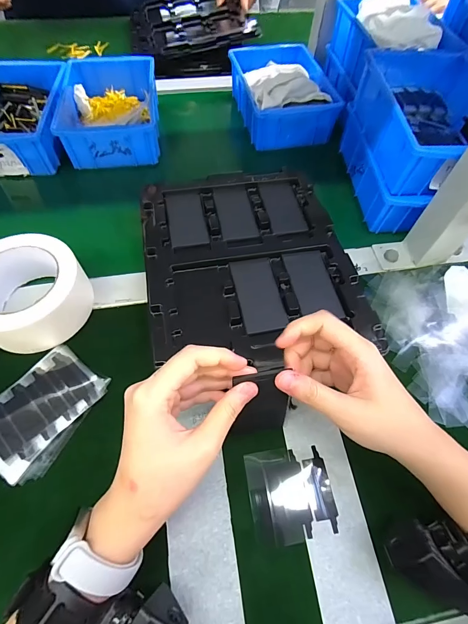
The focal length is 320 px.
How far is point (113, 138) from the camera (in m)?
0.478
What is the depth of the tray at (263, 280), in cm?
36.8
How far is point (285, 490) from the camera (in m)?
0.270
